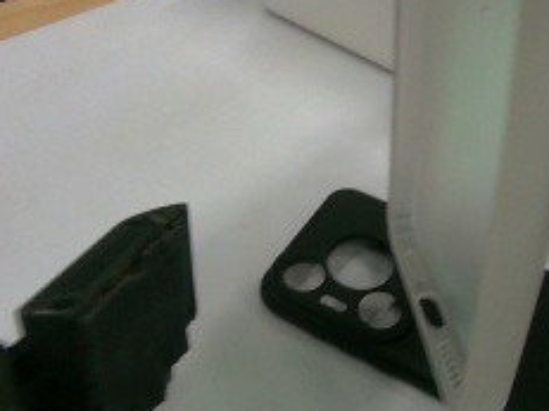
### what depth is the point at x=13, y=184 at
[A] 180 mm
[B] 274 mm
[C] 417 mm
[B] 274 mm

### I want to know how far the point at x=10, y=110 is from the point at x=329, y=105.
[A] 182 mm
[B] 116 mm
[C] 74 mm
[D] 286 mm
[A] 182 mm

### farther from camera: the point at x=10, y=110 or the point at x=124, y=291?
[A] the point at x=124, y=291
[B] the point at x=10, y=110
[B] the point at x=10, y=110

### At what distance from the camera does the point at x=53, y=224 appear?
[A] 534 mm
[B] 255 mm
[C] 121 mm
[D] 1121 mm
[B] 255 mm

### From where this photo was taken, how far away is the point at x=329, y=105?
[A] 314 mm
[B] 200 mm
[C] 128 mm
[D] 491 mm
[A] 314 mm

